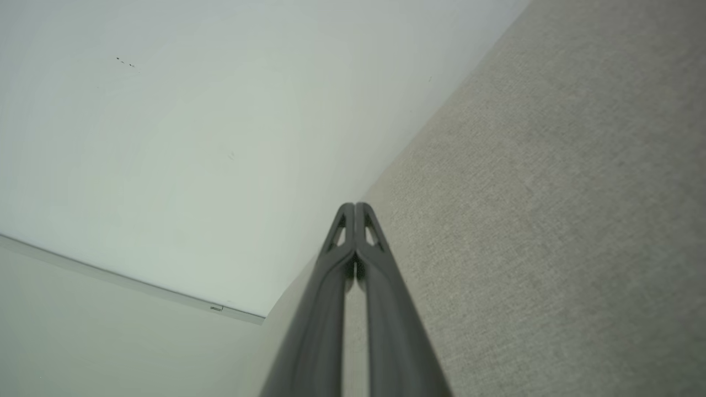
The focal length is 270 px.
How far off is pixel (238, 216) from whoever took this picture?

73.0 centimeters

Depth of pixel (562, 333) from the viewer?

13.5 centimeters

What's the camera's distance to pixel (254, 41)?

49.3 centimeters

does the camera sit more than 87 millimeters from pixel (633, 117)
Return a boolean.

true

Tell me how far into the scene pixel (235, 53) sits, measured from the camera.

50.4 centimeters

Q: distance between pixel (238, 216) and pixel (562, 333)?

72.5 centimeters

